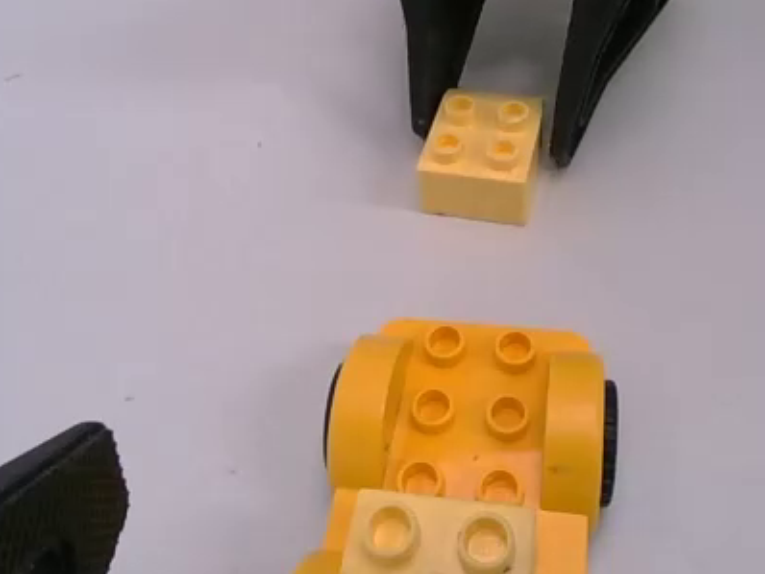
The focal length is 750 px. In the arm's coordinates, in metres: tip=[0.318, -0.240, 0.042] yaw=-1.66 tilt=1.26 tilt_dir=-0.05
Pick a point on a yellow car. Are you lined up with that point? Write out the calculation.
Yellow car: at (485, 411)
Going straight down, the gripper lands at: (510, 570)
Error right in the picture ≈ -0.006 m
Error up in the picture ≈ 0.037 m
Picture right, in the arm's axes = (cos(yaw), sin(yaw)) = (cos(-1.66), sin(-1.66)) = (-0.089, -0.996)
Picture up, in the arm's axes = (-sin(yaw), cos(yaw)) = (0.996, -0.089)
Move = error right · picture right + error up · picture up = -0.006 · (-0.089, -0.996) + 0.037 · (0.996, -0.089) = (0.037, 0.003) m
Target = tip + move = (0.318, -0.240) + (0.037, 0.003) = (0.355, -0.237) m
Length of the move = √(0.037² + 0.003²) = 0.037 m
Lined up (within 0.02 m)? 0.037 ≥ 0.02, so no
